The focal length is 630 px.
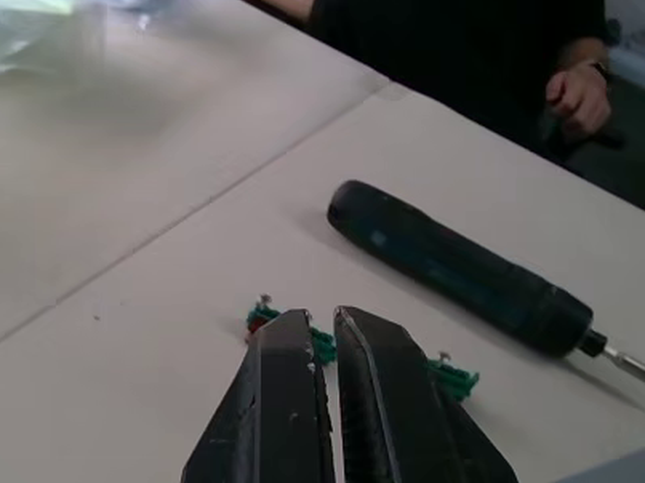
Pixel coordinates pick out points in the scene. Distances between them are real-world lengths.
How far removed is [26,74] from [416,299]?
1.022 feet

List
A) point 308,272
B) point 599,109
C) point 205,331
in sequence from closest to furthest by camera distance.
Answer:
point 205,331, point 308,272, point 599,109

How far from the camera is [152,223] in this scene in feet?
1.19

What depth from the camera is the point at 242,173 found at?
0.44m

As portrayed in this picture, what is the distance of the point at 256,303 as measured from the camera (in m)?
0.31

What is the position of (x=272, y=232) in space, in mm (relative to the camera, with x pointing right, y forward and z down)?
(-31, 396, -5)

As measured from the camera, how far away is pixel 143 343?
290 millimetres

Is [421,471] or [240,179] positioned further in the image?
[240,179]

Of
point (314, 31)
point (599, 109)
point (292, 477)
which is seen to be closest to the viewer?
point (292, 477)

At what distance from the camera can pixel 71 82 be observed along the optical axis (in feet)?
1.47

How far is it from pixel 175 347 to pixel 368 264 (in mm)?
151

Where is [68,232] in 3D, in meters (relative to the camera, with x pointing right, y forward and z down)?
(-0.137, 0.331, -0.005)

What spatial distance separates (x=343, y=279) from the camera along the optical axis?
1.261 ft

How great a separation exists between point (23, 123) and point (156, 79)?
0.13 meters

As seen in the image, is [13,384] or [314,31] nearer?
[13,384]

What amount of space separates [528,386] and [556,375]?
1.06 inches

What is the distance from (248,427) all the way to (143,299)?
26.0cm

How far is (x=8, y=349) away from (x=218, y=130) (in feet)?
0.83

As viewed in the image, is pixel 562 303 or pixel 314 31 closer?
pixel 562 303

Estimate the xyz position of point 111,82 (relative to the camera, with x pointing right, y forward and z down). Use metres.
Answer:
(-0.158, 0.467, -0.120)

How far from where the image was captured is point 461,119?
65.6 centimetres

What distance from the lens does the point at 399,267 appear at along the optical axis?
0.40m

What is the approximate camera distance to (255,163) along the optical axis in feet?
1.49
